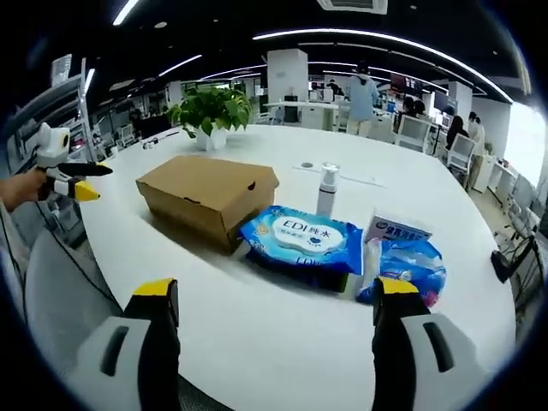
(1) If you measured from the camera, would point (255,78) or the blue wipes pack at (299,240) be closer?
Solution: The blue wipes pack at (299,240).
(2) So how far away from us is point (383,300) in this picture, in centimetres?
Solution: 7.2 cm.
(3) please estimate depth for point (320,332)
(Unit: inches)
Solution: 6.9 in.
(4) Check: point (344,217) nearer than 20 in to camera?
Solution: Yes.
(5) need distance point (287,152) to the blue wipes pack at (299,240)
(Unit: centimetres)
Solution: 49.6 cm.
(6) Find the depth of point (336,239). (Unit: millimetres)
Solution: 251 mm.
